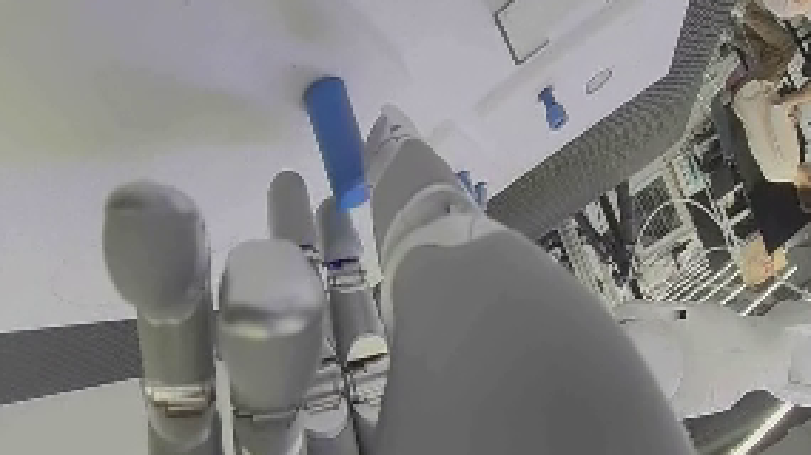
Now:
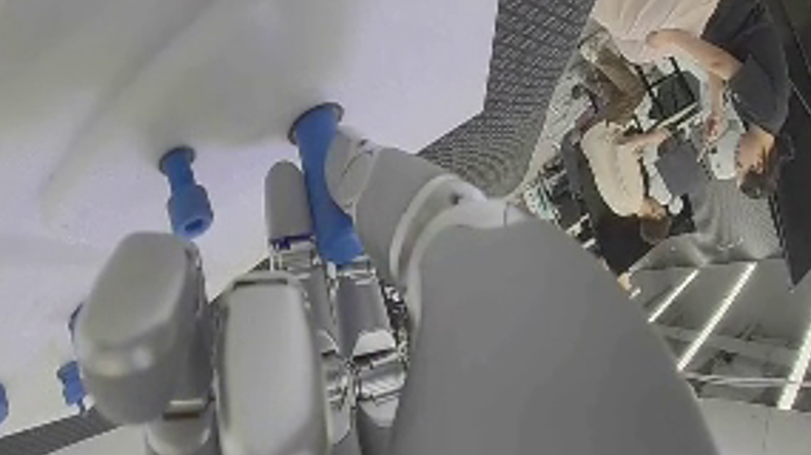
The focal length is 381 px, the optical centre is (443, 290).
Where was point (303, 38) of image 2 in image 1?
[608, 35]
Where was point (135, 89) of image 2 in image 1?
[551, 52]
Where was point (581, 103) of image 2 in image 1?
[730, 62]
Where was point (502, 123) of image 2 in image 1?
[679, 81]
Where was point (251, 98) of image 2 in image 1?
[582, 62]
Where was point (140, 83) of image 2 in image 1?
[554, 50]
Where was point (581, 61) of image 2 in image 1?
[730, 19]
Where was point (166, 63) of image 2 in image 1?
[566, 43]
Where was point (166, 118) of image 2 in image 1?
[552, 67]
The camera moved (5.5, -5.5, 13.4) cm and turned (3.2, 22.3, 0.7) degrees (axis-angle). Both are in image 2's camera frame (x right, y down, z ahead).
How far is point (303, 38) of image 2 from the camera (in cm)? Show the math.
Match in image 1: (608, 35)
Lens distortion: too large to triangulate
Depth ≈ 9.7 cm
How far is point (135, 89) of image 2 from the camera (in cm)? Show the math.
Match in image 1: (551, 52)
Lens distortion: too large to triangulate
Depth ≈ 6.9 cm
